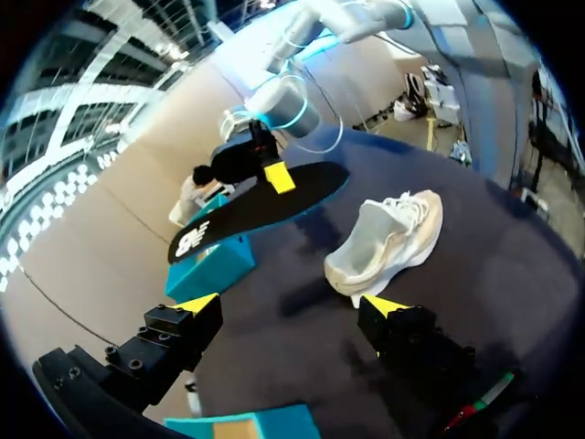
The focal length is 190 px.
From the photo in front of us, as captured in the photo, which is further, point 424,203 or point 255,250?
point 255,250

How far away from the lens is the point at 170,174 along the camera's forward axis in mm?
2299

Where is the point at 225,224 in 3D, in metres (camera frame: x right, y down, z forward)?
(-0.074, 0.000, 0.210)

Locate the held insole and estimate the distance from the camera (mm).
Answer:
[260,205], 217 mm

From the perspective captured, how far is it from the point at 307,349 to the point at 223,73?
98.92 inches

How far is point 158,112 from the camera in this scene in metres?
1.728

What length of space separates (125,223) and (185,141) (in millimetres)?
1266

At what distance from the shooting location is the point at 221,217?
22.0 centimetres

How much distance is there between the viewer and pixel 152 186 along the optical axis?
2098 mm

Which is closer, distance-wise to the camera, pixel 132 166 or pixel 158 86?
pixel 158 86

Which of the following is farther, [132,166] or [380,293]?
[132,166]

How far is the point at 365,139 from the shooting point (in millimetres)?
686

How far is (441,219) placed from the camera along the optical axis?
0.298 metres

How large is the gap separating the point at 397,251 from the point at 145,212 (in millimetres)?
2643

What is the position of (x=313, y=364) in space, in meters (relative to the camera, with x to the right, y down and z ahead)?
(0.045, 0.269, 0.299)

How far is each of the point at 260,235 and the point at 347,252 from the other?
1.274ft

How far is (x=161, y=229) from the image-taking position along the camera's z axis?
6.985ft

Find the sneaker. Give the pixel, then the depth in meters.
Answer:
[388,239], 0.267 meters

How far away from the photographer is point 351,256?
340 millimetres
